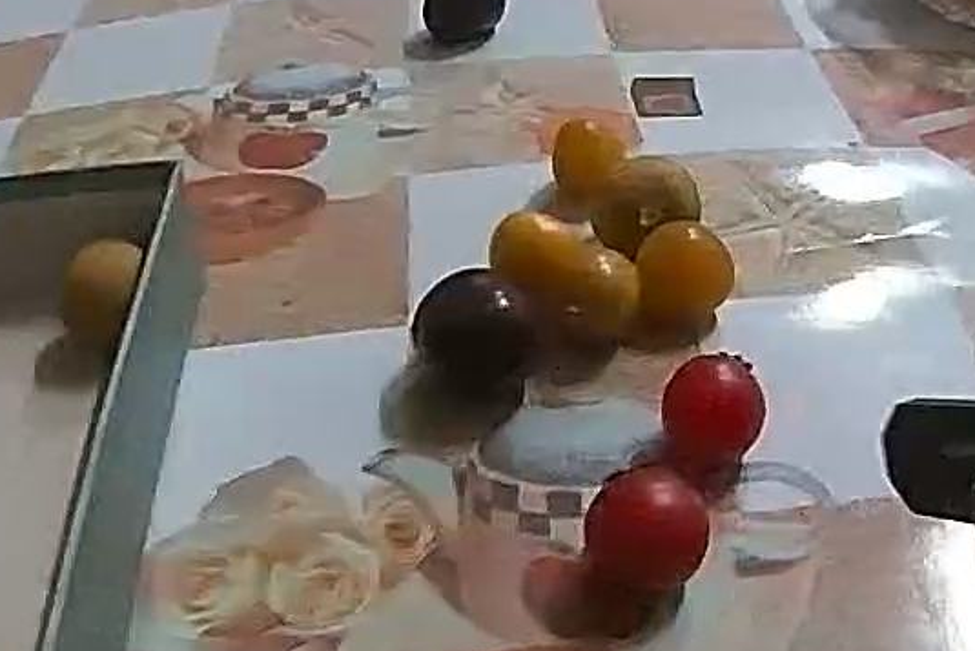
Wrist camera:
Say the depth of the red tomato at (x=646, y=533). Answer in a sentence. Along the camera's viewing axis, the red tomato at (x=646, y=533) is 20.1 cm out.
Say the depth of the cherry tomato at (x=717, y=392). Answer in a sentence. Along the camera's viewing axis, the cherry tomato at (x=717, y=392) is 22.2 cm out.
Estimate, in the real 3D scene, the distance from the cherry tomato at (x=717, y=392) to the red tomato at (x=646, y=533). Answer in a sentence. Going straight from the cherry tomato at (x=717, y=392) to the red tomato at (x=646, y=533) covers 3.8 cm.
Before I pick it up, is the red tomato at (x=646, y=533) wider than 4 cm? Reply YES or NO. NO.
